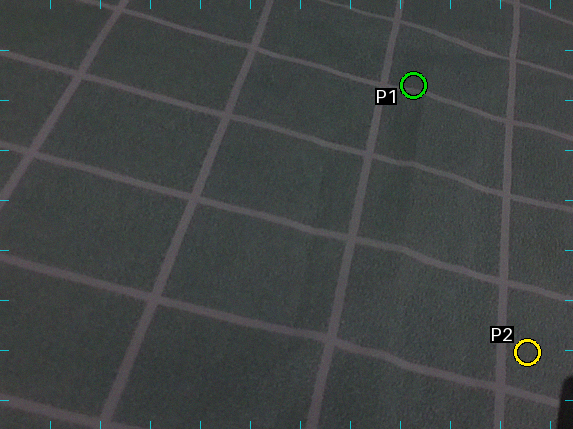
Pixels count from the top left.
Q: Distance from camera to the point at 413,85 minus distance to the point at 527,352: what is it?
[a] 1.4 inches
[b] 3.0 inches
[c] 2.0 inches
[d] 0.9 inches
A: [b]
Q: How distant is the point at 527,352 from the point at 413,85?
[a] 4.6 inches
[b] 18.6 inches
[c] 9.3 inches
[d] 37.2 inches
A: [a]
